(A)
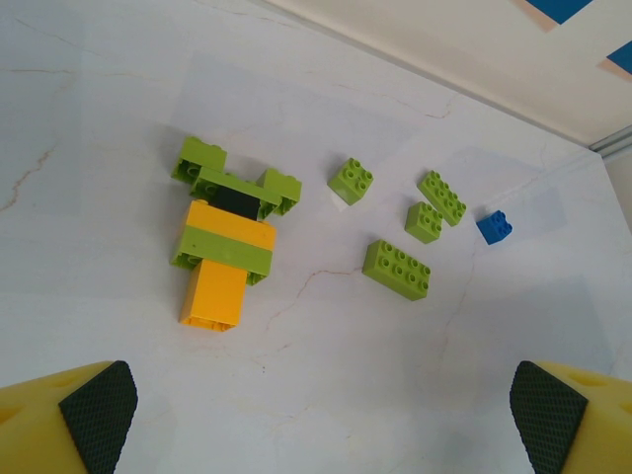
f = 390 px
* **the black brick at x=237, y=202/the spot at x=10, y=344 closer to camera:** the spot at x=10, y=344
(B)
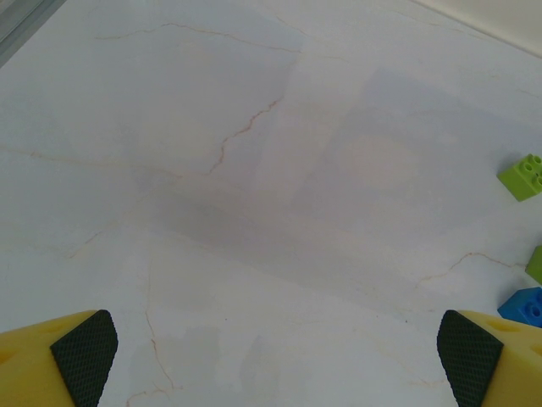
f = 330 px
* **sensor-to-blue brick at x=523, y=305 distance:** 9.8 in
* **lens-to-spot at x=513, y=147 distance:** 13.2 in
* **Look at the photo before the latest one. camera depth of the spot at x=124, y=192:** 10.7 in
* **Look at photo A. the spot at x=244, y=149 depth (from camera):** 13.2 in
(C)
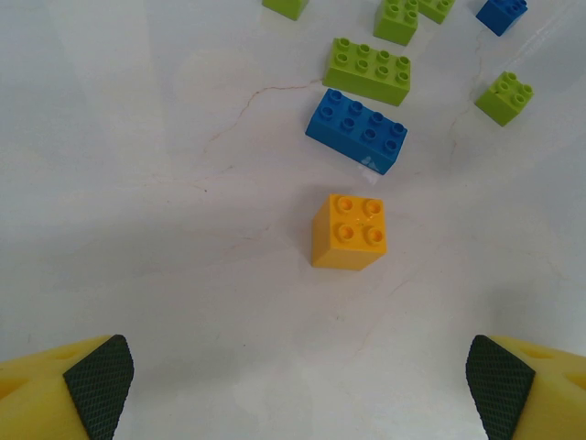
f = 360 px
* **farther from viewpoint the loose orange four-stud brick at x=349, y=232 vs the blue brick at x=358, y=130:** the blue brick
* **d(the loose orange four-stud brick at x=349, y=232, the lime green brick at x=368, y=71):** 5.6 in
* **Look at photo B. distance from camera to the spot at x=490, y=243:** 11.2 in
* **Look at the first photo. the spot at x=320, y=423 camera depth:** 11.2 in
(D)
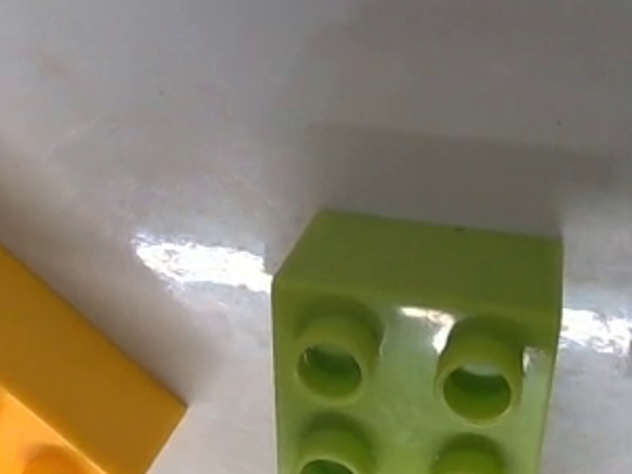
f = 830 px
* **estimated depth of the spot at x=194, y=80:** 4.1 in
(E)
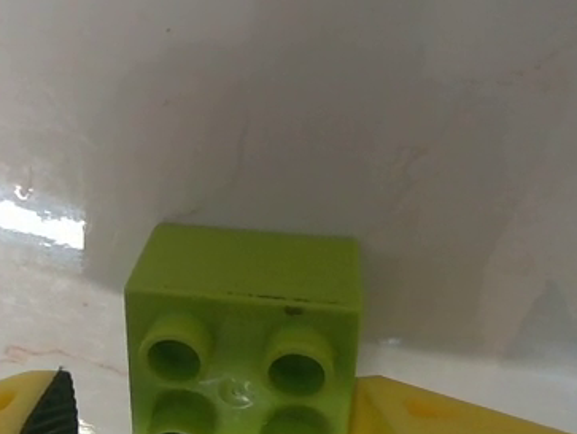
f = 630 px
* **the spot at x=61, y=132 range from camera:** 3.6 in
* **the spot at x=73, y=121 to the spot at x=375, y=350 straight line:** 2.4 in
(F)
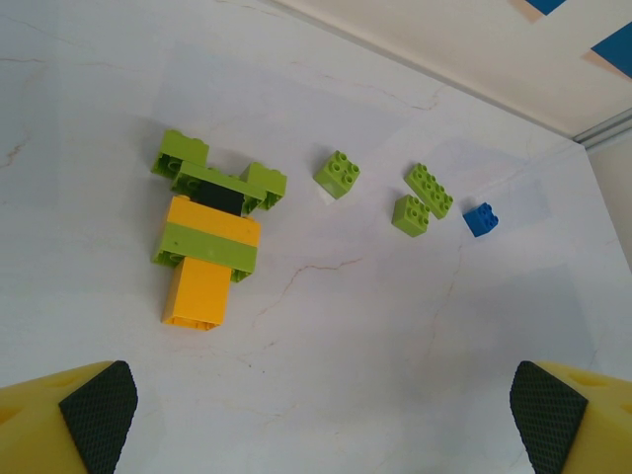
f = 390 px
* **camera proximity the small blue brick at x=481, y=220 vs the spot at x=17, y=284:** the spot at x=17, y=284
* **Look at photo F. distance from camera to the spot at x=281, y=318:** 11.8 in
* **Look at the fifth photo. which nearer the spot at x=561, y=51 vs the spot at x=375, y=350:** the spot at x=561, y=51
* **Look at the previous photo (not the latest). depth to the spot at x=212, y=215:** 3.8 in
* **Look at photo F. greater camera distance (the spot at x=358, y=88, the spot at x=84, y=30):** the spot at x=358, y=88
